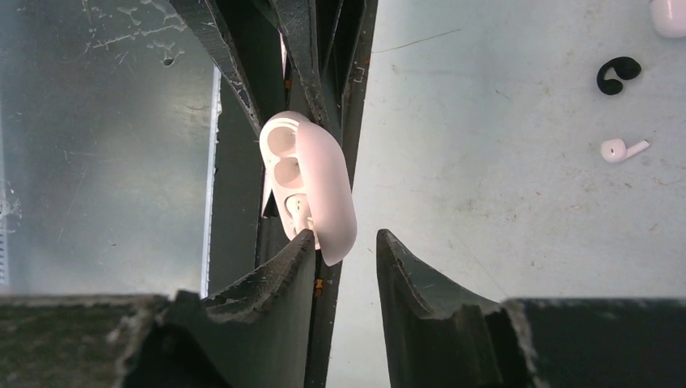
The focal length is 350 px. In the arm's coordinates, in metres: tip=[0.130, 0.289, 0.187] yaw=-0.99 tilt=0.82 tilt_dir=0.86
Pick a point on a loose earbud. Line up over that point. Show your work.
Loose earbud: pixel (621, 149)
Going straight down, the gripper lands at: (344, 236)
Gap right in the picture ≈ 0.165 m
Gap up in the picture ≈ 0.038 m
Picture right, in the arm's axes = (cos(yaw), sin(yaw)) = (cos(-0.99), sin(-0.99)) = (0.549, -0.836)
Picture up, in the arm's axes = (-sin(yaw), cos(yaw)) = (0.836, 0.549)
Move = gap right × picture right + gap up × picture up = 0.165 × (0.549, -0.836) + 0.038 × (0.836, 0.549) = (0.122, -0.117) m
New position = tip + move = (0.130, 0.289) + (0.122, -0.117) = (0.252, 0.172) m
Length of the move = √(0.122² + (-0.117)²) = 0.169 m
Already lined up (within 0.02 m)? 0.169 ≥ 0.02, so no
